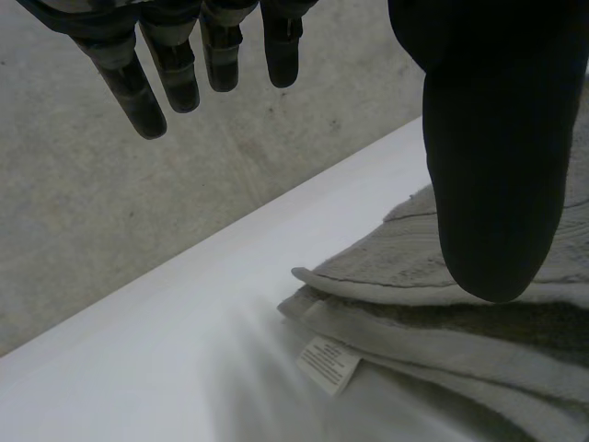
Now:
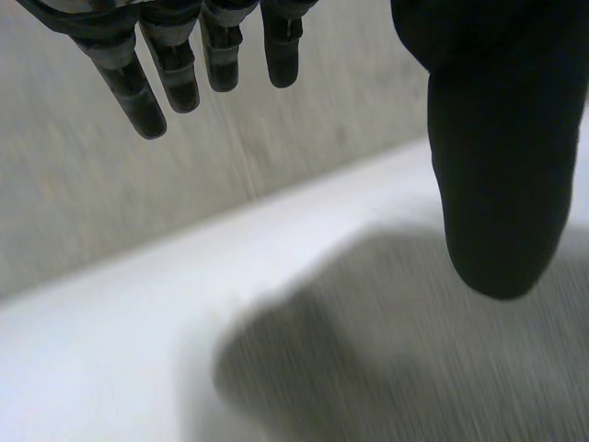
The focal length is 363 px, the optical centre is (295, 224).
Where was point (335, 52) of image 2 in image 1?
[317, 47]
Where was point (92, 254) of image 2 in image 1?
[105, 281]
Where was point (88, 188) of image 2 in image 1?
[93, 213]
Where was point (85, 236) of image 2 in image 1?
[95, 263]
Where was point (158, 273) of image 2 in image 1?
[177, 284]
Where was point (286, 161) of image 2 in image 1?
[286, 160]
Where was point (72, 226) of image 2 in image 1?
[81, 254]
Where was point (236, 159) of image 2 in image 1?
[236, 165]
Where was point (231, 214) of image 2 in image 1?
[239, 219]
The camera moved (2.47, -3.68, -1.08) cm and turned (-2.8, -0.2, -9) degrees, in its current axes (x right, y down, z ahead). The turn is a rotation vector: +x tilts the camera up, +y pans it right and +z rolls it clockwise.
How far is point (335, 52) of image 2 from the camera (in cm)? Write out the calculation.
In image 1: (317, 47)
Lens distortion: small
Corrected for the turn = (317, 47) rotated by (2.8, 0.2, 9) degrees = (348, 30)
Shift in y = 30 - 52 = -22 px
Pixels from centre = 30 - 224 = -194 px
Depth = (focal length * move down - pixels from centre * move ahead) / shift = (363 * (-3.68) - (-194) * (-1.08)) / (-22) = (-1335.84 - 209.52) / (-22) = -1545.36 / (-22) = 70.2 cm
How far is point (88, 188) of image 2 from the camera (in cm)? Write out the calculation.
In image 1: (93, 213)
Lens distortion: small
Corrected for the turn = (93, 213) rotated by (2.8, 0.2, 9) degrees = (99, 164)
Shift in y = 164 - 188 = -24 px
Pixels from centre = 164 - 224 = -60 px
Depth = (focal length * move down - pixels from centre * move ahead) / shift = (363 * (-3.68) - (-60) * (-1.08)) / (-24) = (-1335.84 - 64.8) / (-24) = -1400.64 / (-24) = 58.4 cm
